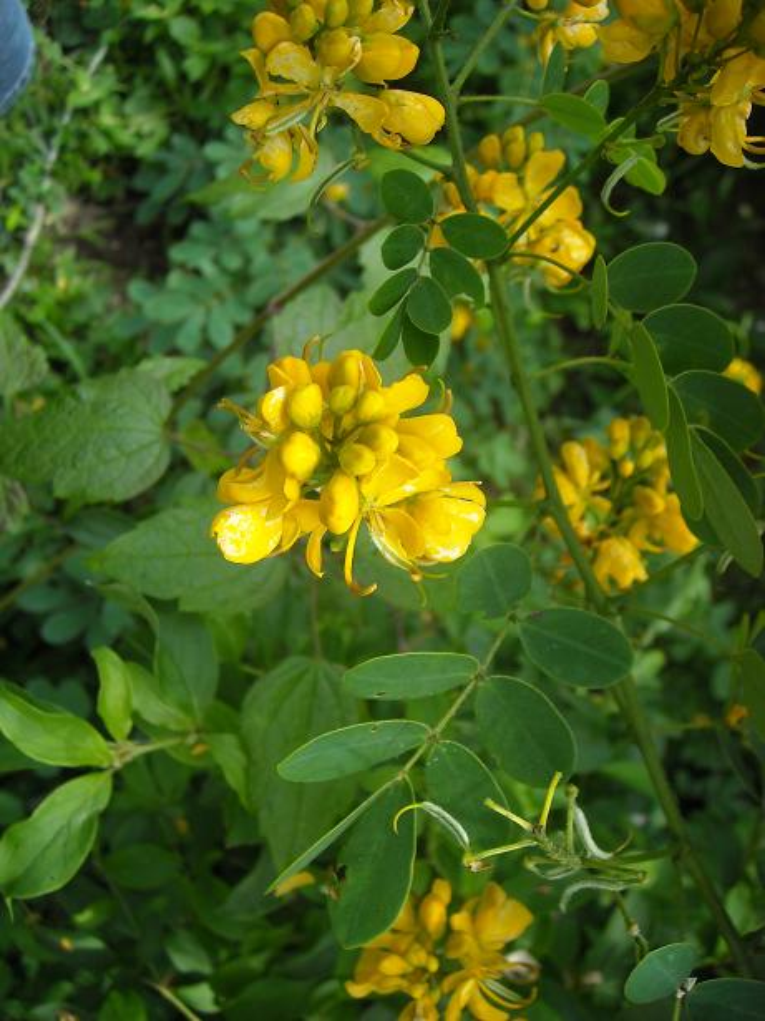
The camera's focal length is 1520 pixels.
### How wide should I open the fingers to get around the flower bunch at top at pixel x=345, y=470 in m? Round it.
Approx. 0.06 m.

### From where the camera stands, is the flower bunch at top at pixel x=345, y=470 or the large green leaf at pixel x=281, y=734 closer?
The flower bunch at top.

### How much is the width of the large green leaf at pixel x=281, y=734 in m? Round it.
Approx. 0.03 m.

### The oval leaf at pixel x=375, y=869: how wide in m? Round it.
Approx. 0.02 m.

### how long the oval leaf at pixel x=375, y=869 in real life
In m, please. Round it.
Approx. 0.04 m.

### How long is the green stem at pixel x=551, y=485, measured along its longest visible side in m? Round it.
Approx. 0.28 m.

